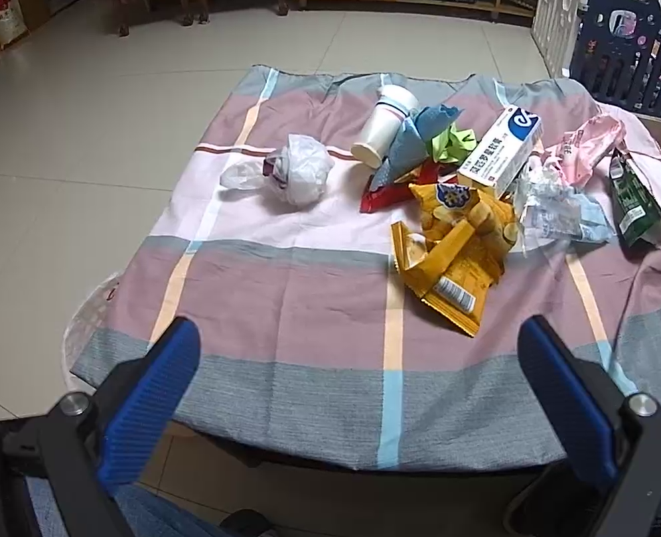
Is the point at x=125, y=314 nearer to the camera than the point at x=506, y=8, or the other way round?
The point at x=125, y=314 is closer to the camera.
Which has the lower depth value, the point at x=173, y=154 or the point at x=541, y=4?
The closer one is the point at x=173, y=154.
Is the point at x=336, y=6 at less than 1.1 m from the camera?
no
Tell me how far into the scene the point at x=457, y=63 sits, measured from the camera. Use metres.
That's 1.6 m.
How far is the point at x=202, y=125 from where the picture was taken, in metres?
Around 1.4 m.
